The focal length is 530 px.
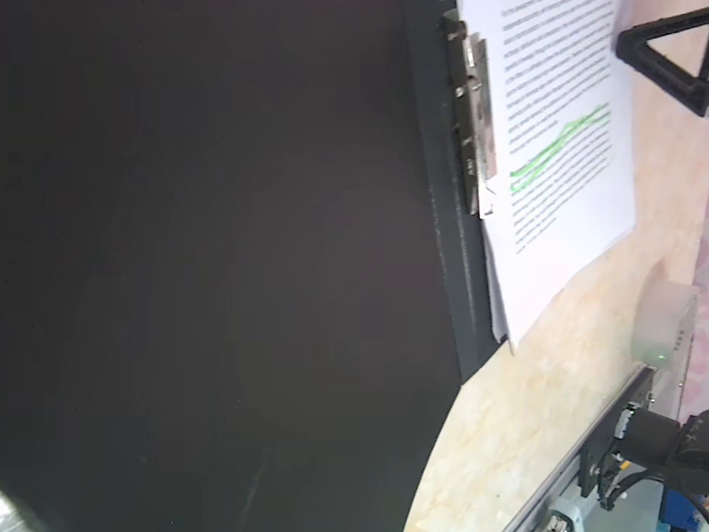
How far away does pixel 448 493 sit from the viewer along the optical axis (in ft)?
1.173

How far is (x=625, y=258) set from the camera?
0.514 m

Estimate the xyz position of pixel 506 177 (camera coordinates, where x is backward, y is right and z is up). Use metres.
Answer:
(-0.325, 0.095, 0.050)

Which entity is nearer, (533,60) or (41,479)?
(41,479)

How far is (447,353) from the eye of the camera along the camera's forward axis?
31.8cm

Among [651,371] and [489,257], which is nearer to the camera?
[489,257]

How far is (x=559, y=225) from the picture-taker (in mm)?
388

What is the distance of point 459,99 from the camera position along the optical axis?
0.919 feet

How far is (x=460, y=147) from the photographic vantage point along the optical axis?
0.290 m

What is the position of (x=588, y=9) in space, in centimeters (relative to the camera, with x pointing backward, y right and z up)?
(-35.8, 15.8, 15.9)

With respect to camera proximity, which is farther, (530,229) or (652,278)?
(652,278)

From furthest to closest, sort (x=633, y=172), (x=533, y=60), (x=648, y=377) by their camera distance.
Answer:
1. (x=648, y=377)
2. (x=633, y=172)
3. (x=533, y=60)

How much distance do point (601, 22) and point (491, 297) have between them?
200 millimetres

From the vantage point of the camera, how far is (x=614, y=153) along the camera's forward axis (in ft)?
1.417

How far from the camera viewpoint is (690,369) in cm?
83.3

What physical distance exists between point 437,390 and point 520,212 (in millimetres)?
123

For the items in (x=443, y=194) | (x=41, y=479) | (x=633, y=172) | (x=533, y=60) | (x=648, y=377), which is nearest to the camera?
(x=41, y=479)

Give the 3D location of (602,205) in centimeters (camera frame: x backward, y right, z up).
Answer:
(-43.7, 21.2, 4.8)

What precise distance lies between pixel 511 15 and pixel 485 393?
226 millimetres

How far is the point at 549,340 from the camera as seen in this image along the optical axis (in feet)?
1.395

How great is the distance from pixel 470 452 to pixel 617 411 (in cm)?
30.9

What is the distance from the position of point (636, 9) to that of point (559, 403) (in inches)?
12.35
